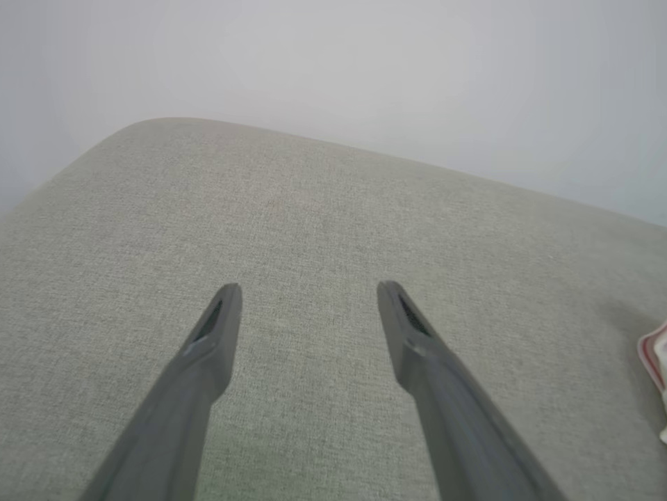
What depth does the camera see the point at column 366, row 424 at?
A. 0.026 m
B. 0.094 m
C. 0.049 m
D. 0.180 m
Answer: D
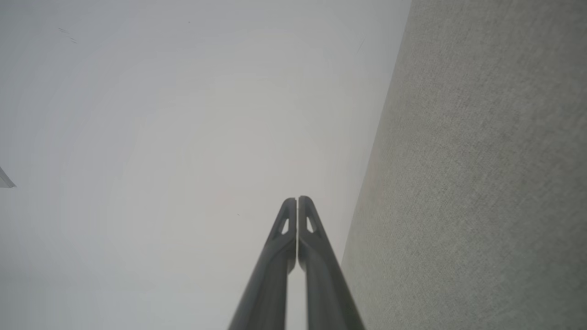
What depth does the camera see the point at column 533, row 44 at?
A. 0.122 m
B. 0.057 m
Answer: A
